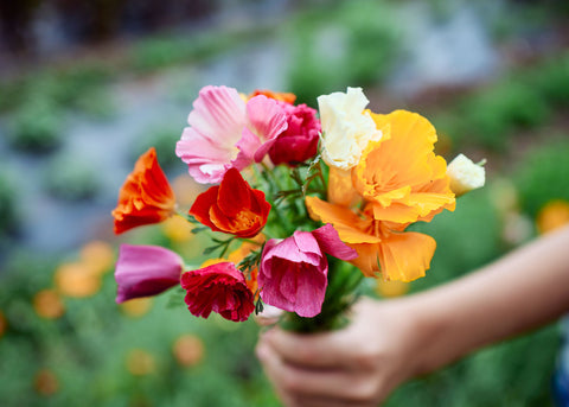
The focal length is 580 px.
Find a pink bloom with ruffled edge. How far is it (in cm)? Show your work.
Location: (228, 132)
Edge pixels: (181, 159), (276, 103)
Apparent span = sqrt((276 - 181)^2 + (159 - 103)^2) = 110 px
Actual span ≈ 6.9 cm
Distance = focal length * actual span / apparent span = 580 * 6.9 / 110 = 36.4 cm
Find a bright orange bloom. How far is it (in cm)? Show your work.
Location: (377, 241)
Edge pixels: (306, 203), (427, 268)
Apparent span = sqrt((427 - 306)^2 + (268 - 203)^2) = 137 px
Actual span ≈ 8.2 cm
Distance = focal length * actual span / apparent span = 580 * 8.2 / 137 = 34.7 cm
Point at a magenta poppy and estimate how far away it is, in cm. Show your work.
Location: (300, 269)
Edge pixels: (269, 304), (334, 229)
Apparent span = sqrt((334 - 269)^2 + (304 - 229)^2) = 99 px
Actual span ≈ 5.8 cm
Distance = focal length * actual span / apparent span = 580 * 5.8 / 99 = 34.0 cm
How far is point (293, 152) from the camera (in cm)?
35.5
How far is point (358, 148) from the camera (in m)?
0.337
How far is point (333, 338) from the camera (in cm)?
48.8
